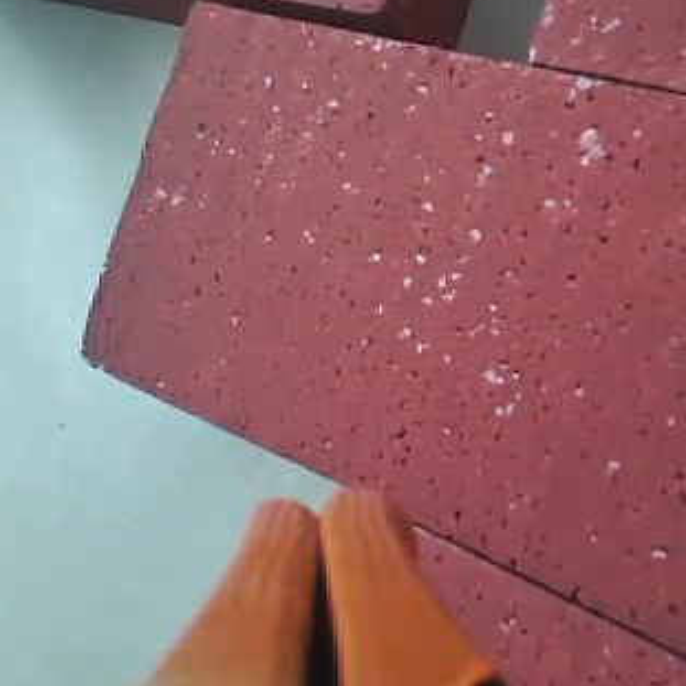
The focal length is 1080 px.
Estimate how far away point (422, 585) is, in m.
0.10
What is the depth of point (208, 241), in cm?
31.6
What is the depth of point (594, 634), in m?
0.24
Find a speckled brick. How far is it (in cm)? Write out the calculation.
Pixel: (682, 356)
Edge pixels: (489, 551), (644, 92)
Size in the image = √((644 - 489)² + (551 - 92)²) = 484 px
Actual size ≈ 11.5 cm
Distance = focal length · actual size / size in the image = 1080 · 11.5 / 484 = 25.7 cm
